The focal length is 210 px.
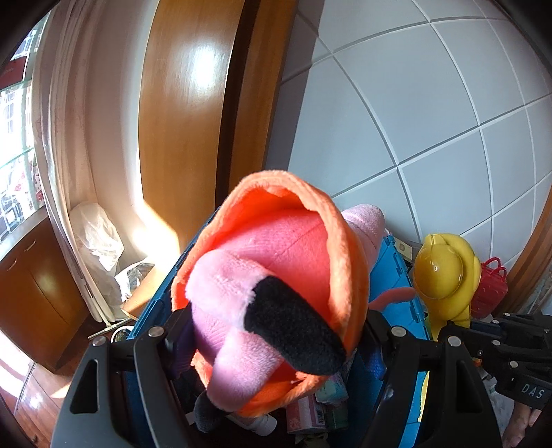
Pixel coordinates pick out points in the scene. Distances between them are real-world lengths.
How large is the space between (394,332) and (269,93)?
57.7cm

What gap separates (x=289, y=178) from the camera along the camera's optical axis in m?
0.087

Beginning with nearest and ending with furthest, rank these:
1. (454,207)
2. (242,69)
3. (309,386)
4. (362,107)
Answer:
(309,386) < (242,69) < (362,107) < (454,207)

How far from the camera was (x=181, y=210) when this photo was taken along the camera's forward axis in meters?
0.670

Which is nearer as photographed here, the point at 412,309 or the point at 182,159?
the point at 412,309

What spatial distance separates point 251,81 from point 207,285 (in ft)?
1.876

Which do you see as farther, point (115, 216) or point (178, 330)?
point (115, 216)

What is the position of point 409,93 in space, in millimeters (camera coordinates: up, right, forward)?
(446, 430, 468)

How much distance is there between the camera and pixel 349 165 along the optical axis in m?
0.651

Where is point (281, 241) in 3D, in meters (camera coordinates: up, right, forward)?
(-0.004, 0.003, 0.089)

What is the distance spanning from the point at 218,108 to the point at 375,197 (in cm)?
59.0

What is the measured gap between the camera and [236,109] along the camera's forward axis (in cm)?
50.9

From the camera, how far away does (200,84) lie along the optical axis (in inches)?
17.29

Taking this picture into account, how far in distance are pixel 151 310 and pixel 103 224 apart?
911mm

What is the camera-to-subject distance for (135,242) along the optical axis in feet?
3.392

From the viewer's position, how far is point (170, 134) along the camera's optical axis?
53.0 centimetres

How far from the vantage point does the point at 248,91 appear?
0.476 m

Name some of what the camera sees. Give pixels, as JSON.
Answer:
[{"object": "plush pig", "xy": [276, 275]}]
